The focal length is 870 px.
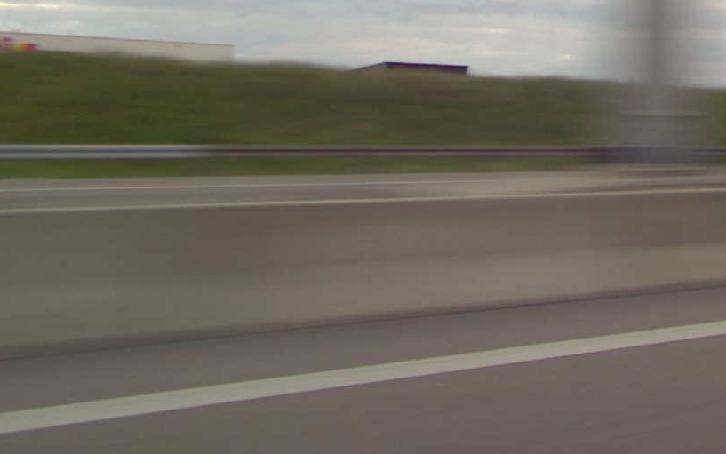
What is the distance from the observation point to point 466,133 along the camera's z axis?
3115 centimetres

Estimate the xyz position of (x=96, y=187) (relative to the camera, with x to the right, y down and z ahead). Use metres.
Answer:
(-5.70, -0.93, 21.25)

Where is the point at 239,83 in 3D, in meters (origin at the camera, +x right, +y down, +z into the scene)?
(-3.99, -4.63, 30.61)

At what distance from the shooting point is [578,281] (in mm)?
6909

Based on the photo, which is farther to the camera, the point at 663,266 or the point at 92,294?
the point at 663,266

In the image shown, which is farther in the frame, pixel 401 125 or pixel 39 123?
pixel 401 125

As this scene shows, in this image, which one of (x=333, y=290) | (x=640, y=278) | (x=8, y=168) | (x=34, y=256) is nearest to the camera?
(x=34, y=256)

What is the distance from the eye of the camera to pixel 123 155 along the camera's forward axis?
2329cm

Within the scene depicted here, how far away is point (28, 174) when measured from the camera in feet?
82.2

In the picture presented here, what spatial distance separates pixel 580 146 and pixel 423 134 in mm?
6141

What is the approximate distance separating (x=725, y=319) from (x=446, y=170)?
22092 mm

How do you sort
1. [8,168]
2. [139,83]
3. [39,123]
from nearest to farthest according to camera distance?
[8,168] < [39,123] < [139,83]

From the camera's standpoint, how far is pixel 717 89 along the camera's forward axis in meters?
41.2

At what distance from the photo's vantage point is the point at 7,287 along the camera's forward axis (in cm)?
587

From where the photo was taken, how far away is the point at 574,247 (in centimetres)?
699

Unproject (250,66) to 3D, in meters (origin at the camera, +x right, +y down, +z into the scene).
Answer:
(-3.83, -5.42, 31.90)

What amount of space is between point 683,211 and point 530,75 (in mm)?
28640

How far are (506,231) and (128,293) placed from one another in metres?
2.66

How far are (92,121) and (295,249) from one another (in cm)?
2295

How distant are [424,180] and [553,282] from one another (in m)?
17.0

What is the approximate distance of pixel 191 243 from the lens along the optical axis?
6166 mm

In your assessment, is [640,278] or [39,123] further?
[39,123]

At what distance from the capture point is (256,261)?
628 centimetres
